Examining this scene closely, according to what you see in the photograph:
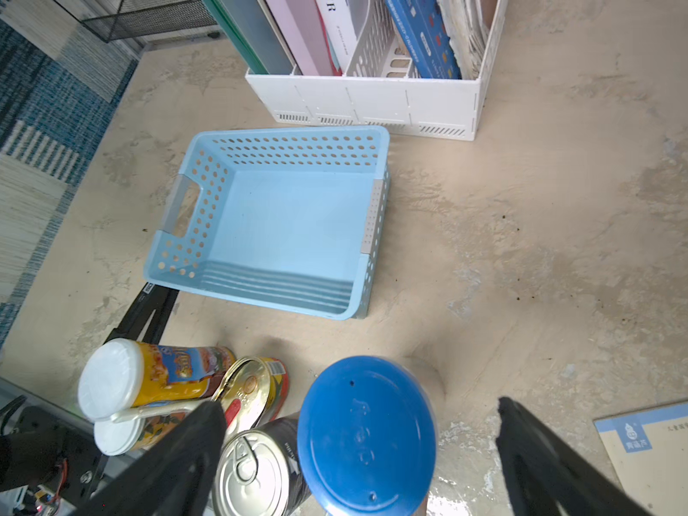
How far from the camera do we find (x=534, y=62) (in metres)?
0.382

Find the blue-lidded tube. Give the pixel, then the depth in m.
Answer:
(366,433), 0.136 m

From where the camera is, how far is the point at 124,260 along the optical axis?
0.540 meters

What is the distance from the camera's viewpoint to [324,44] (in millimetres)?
392

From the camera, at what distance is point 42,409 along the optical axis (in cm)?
48.8

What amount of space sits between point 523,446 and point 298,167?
1.435 ft

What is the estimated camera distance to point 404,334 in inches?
13.38

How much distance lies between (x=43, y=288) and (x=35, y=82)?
39.5cm

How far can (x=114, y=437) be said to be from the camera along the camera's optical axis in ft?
1.127

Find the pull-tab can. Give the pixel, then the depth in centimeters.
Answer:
[254, 473], 24.3 centimeters

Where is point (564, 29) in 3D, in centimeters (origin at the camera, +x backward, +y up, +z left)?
(-38.0, 29.5, -30.5)

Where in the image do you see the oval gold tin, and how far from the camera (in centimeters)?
(250,384), 34.2 centimeters

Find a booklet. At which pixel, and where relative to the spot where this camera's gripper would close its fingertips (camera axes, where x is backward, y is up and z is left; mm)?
(687, 450), offset (-136, -103, -287)

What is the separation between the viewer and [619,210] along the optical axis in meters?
0.300

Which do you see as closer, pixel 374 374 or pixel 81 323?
pixel 374 374

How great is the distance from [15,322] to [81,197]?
25.1cm

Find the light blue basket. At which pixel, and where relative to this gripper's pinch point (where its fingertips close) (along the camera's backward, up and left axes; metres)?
(291, 224), offset (-0.345, 0.097, 0.083)

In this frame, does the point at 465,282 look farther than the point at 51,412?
No

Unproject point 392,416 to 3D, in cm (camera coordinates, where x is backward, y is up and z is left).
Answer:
(-13.5, -6.9, -2.3)

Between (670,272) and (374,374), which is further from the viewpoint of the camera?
(670,272)

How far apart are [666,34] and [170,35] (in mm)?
928

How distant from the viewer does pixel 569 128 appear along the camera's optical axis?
13.44 inches
